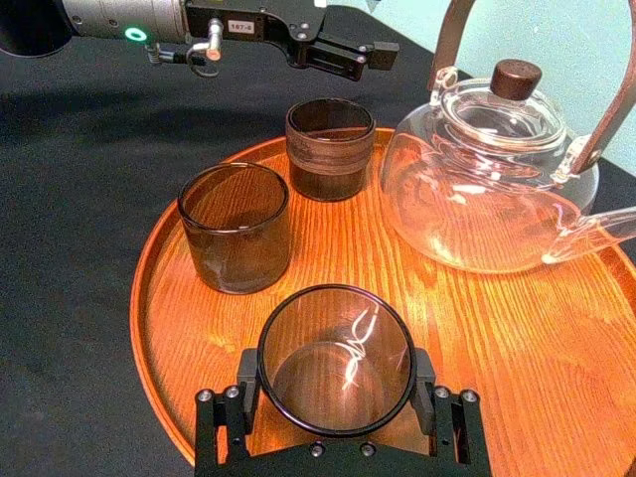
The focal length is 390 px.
- Give the 3D distance separating the spot at pixel [531, 49] and the spot at pixel [148, 417].
- ~0.513 metres
- Between the spot at pixel [232, 141] and the spot at pixel [570, 214], what's the distance?
- ~0.300 metres
- How far is the spot at pixel [531, 49] from me, looking through this camera?
- ~0.441 metres
- what depth is the spot at pixel [570, 214] at
- ~0.233 metres
- Of the spot at pixel [424, 116] and the spot at pixel [533, 150], which sits deeper in the scene?
- The spot at pixel [424, 116]
- In this picture, how far from the camera is the spot at pixel [148, 417]?
- ~0.202 metres
